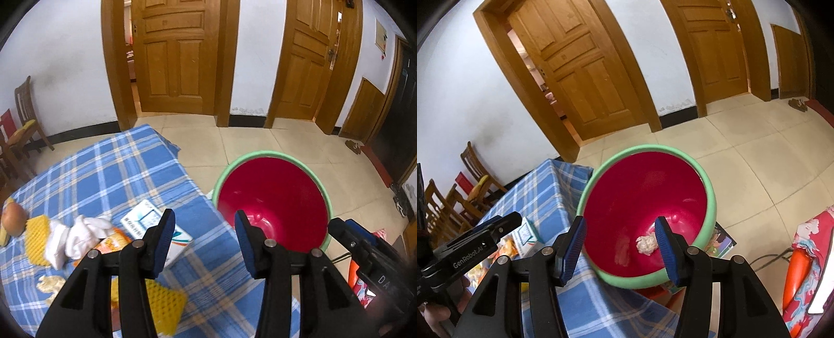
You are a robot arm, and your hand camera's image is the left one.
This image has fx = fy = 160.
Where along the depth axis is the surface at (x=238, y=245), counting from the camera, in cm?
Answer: 19
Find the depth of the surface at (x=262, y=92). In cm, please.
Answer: 115
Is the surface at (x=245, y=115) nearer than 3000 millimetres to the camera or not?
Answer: yep
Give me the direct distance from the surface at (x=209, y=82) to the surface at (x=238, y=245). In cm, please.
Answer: 140
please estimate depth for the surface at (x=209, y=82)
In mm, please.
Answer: 1269
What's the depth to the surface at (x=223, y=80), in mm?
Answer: 1063
